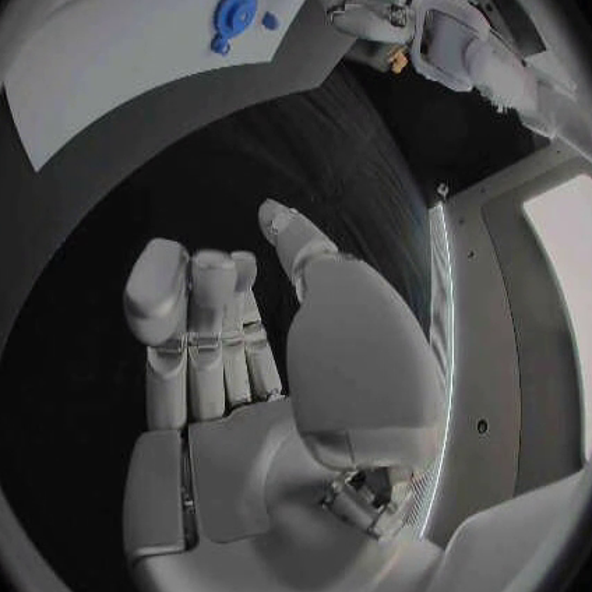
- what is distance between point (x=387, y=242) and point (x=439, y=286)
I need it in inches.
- about 41.7 inches
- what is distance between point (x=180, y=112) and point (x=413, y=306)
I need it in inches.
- about 59.0 inches
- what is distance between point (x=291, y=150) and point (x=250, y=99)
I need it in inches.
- about 22.1 inches
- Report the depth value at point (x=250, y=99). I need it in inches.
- about 12.7 inches
